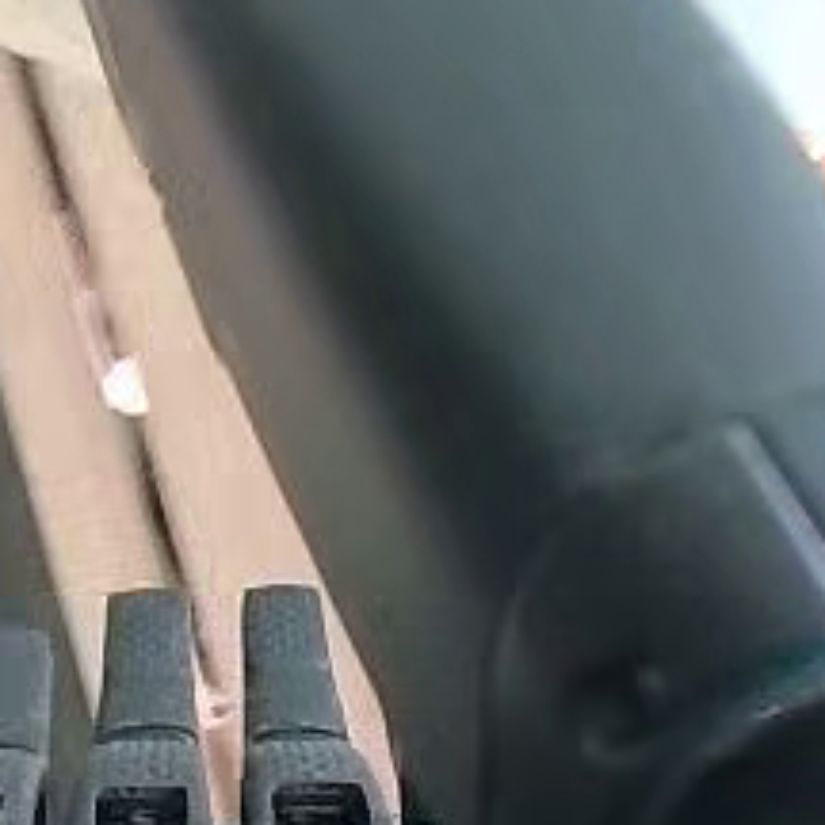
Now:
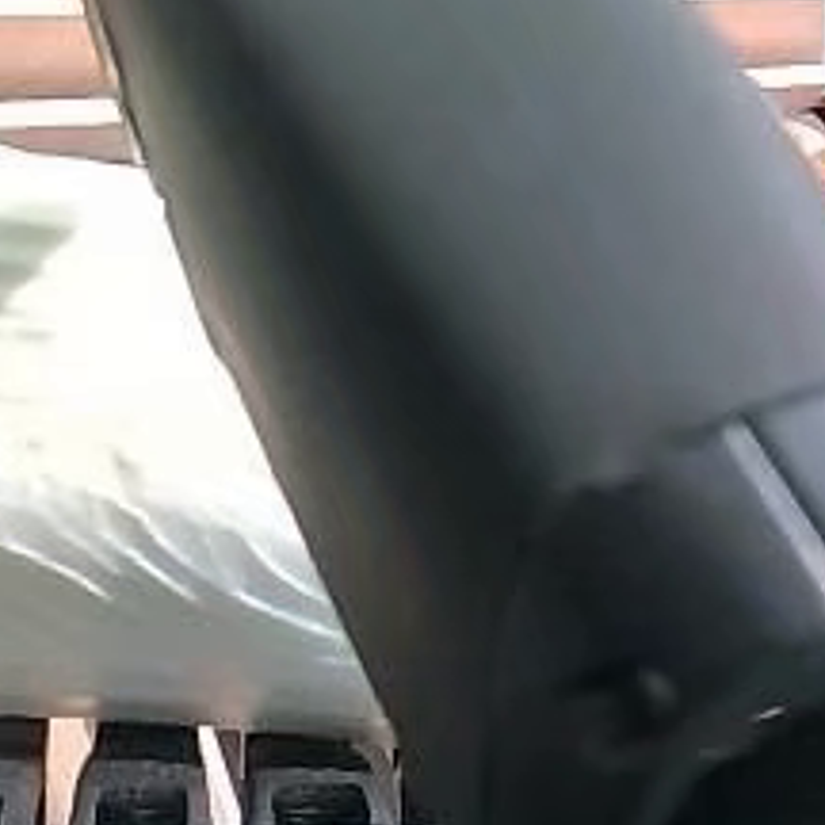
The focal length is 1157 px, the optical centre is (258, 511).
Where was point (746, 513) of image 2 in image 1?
on the gripper
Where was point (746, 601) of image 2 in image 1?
on the gripper
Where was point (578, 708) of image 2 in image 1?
on the gripper
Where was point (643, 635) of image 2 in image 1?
on the gripper
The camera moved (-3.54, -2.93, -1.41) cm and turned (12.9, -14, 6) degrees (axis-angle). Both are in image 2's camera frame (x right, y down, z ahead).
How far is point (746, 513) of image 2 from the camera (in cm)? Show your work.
In image 1: it moves with the camera, so can't triangulate
Estimated depth ≈ 5.0 cm
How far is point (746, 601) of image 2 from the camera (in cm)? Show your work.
In image 1: it moves with the camera, so can't triangulate
Estimated depth ≈ 5.0 cm
